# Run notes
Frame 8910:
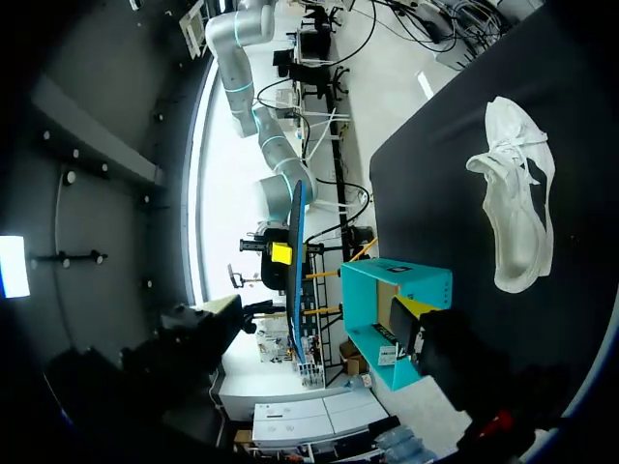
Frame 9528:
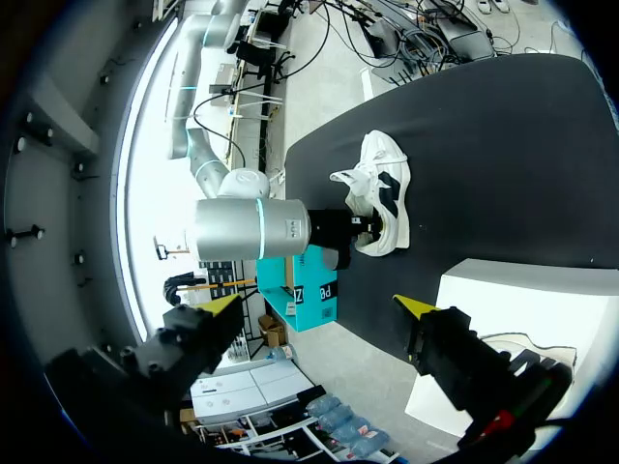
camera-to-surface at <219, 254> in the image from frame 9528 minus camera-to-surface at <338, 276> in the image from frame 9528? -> -37.2 cm
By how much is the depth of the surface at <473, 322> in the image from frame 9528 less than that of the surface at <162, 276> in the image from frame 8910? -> 233.0 cm
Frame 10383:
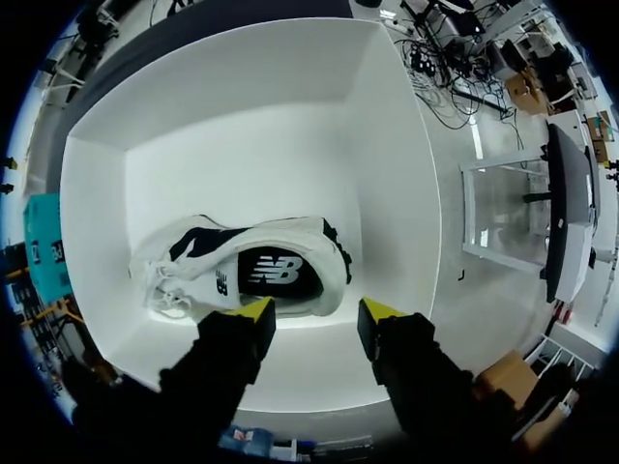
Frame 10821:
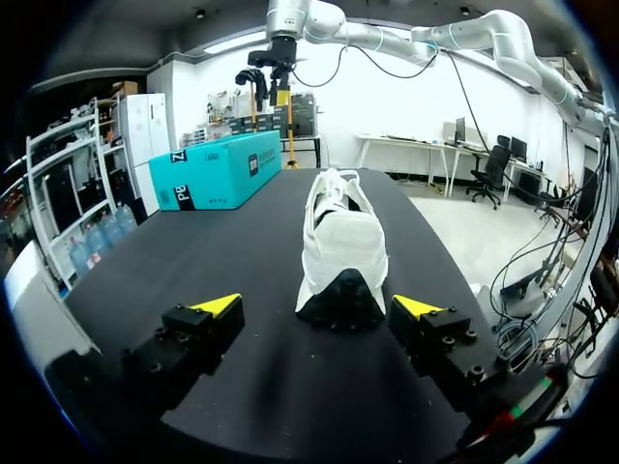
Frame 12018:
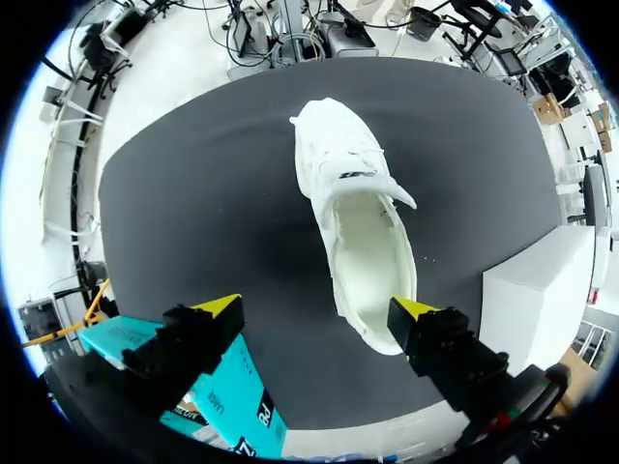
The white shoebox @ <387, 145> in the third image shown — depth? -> 14.4 cm
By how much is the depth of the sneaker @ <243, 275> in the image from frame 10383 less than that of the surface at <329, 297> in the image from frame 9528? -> 43.7 cm
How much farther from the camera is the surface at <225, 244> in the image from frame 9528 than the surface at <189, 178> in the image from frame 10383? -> 3.9 cm
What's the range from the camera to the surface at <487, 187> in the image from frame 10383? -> 96.2 cm
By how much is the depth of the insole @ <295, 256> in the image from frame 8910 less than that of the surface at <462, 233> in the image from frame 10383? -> 83.6 cm
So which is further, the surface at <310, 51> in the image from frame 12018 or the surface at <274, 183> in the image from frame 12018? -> The surface at <310, 51> in the image from frame 12018
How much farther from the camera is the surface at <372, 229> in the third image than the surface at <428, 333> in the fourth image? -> 13.7 cm
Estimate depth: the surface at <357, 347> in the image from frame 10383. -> 20.2 cm
